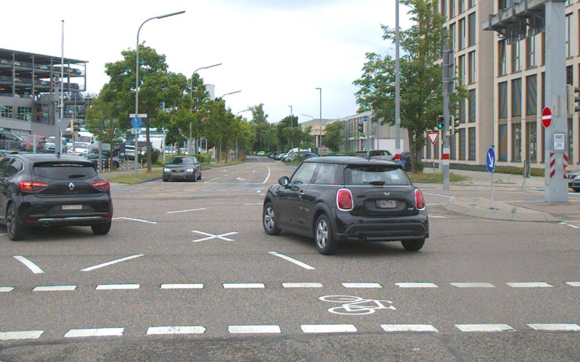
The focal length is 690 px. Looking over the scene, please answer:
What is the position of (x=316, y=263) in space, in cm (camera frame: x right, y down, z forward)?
(36, 109, 962)

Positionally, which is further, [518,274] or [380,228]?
[380,228]

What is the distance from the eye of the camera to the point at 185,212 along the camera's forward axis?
1679 cm

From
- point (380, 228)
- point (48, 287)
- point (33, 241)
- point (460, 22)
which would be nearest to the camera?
point (48, 287)

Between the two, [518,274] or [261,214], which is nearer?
[518,274]

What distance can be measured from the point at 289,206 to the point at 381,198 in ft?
7.45

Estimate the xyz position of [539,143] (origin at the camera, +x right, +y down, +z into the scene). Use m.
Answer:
(19.04, -2.74, 52.94)

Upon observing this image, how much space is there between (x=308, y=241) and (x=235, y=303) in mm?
4779

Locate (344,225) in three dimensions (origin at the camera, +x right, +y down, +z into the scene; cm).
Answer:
(78, 60, 985)

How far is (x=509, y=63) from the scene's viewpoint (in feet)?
190

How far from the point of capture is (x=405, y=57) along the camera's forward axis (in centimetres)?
4611

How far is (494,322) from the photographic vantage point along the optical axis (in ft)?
21.2

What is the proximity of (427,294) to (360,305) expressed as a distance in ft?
3.43

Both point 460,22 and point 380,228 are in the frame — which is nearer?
point 380,228

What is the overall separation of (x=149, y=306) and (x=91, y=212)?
522cm

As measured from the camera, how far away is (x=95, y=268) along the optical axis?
9.09 m

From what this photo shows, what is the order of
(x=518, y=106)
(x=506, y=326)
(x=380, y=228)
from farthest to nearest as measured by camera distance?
(x=518, y=106)
(x=380, y=228)
(x=506, y=326)

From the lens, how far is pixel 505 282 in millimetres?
8493

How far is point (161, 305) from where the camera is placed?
698 cm

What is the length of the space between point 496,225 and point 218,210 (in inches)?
266

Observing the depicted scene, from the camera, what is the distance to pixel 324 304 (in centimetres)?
713

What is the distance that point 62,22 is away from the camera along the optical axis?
40.0 m

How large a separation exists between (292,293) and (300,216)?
3.94 metres
